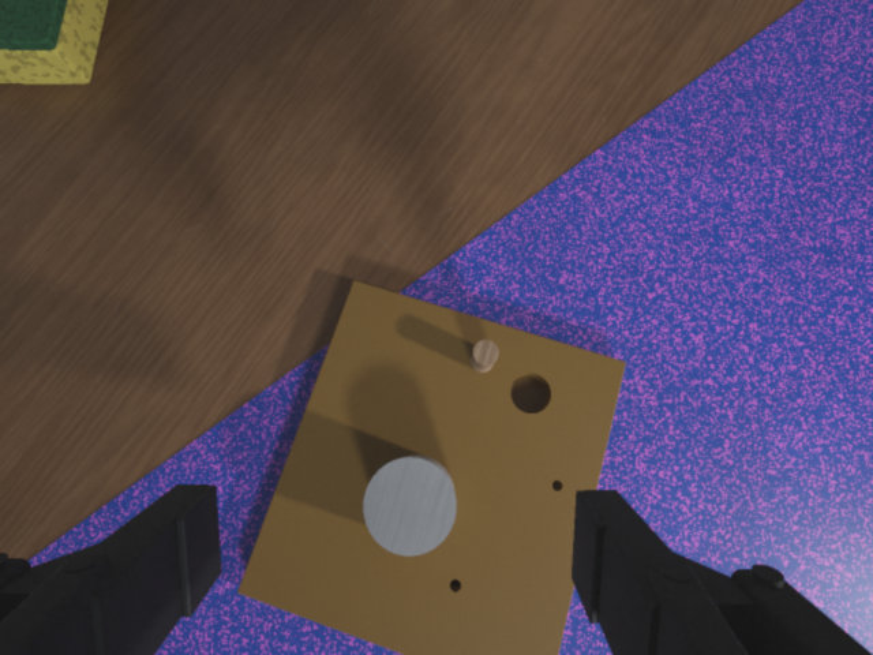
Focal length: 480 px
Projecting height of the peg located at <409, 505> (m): 0.028
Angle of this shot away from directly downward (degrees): 13
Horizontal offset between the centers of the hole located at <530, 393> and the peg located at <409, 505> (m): 0.063
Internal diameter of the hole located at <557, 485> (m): 0.004
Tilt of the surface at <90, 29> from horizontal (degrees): 90
